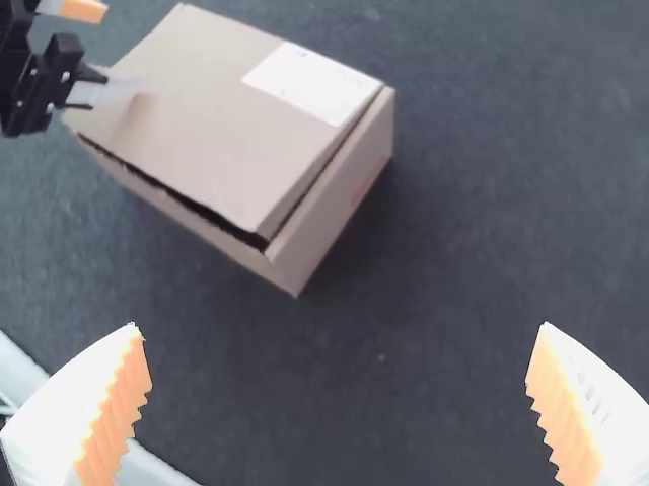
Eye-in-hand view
Prompt: From the camera, how far is the white label at pixel [305, 82] in centimetres? Just the number.
Response: 30.1

Prompt: Point [505, 237] and point [364, 117]: which of them is farther from the lens?
Response: point [505, 237]

Prompt: What's the distance between point [239, 429] and the white label at pixel [305, 82] in centimetres? Just the number.
Response: 22.3

Prompt: What's the spatial distance between point [505, 237] and point [374, 99] in centimetres? Just the number.
Response: 14.0

